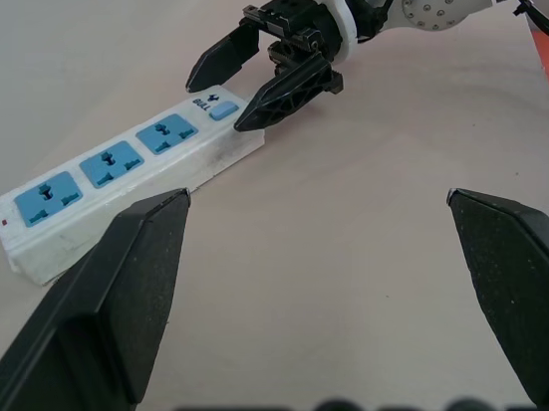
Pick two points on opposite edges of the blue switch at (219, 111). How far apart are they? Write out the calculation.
Actual size ≈ 2.0 cm
Opposite edges: (210, 117), (234, 103)
Size in the image = √((234 - 210)² + (117 - 103)²) = 28 px
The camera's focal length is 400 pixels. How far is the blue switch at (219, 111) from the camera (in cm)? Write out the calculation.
Distance from the camera = focal length · actual size / size in the image = 400 · 2.0 / 28 = 28.6 cm
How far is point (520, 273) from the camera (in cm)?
7.3
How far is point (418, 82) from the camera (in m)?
0.350
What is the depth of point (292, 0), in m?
0.287
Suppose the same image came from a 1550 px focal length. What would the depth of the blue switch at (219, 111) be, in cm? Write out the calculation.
Distance from the camera = focal length · actual size / size in the image = 1550 · 2.0 / 28 = 110.7 cm
